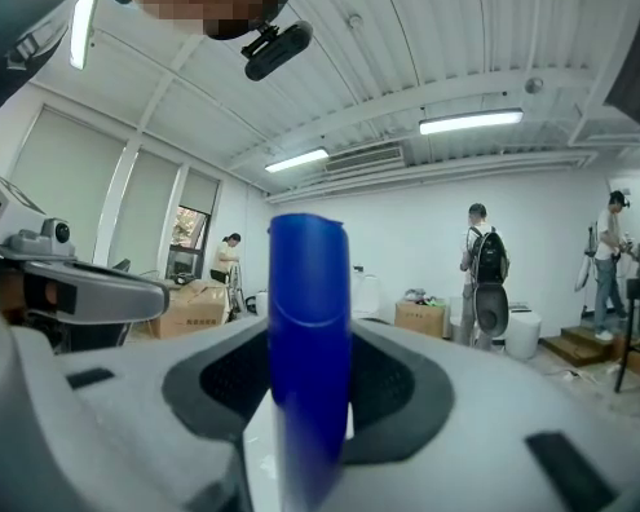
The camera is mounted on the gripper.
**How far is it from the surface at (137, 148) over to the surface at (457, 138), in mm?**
The distance is about 4756mm.

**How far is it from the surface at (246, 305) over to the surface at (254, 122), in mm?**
The distance is about 3404mm.

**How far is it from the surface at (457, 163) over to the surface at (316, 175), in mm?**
The distance is about 2362mm.

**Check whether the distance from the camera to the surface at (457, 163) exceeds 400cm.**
no

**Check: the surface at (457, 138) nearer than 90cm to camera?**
no

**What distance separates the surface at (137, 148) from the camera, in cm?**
Depth: 201.1cm.

